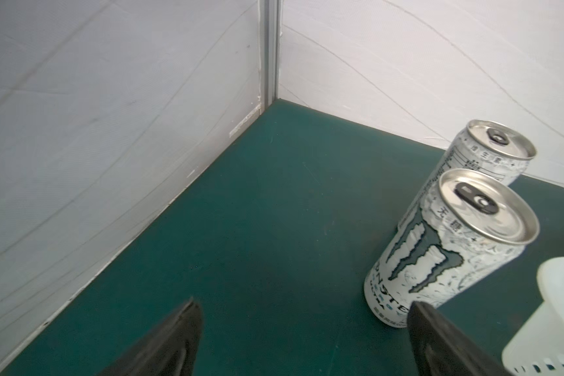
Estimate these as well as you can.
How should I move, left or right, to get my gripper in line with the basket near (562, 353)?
right
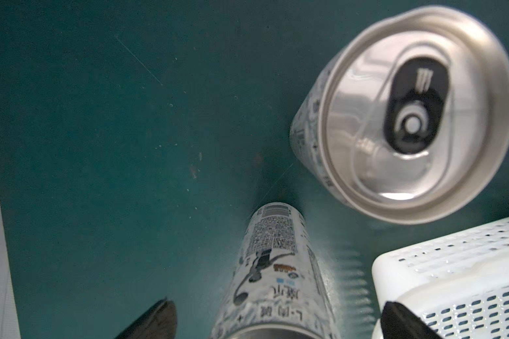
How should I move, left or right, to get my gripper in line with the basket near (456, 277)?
right
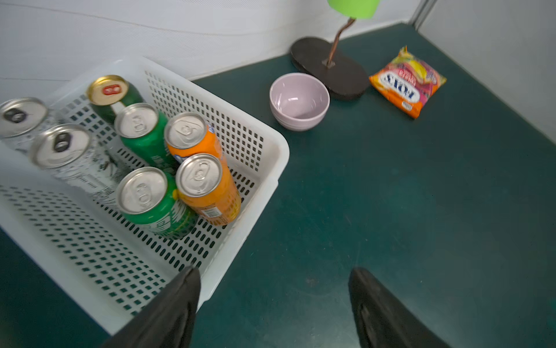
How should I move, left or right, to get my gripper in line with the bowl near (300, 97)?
right
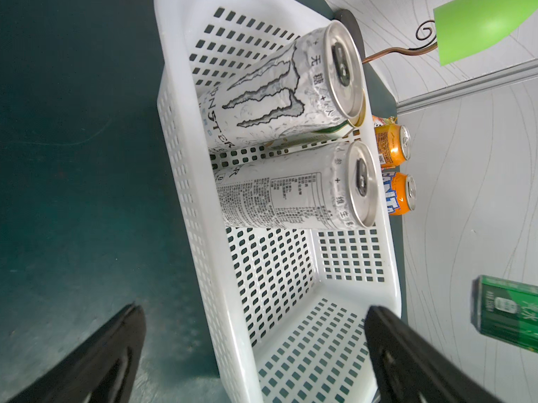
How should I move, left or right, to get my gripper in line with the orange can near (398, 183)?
right
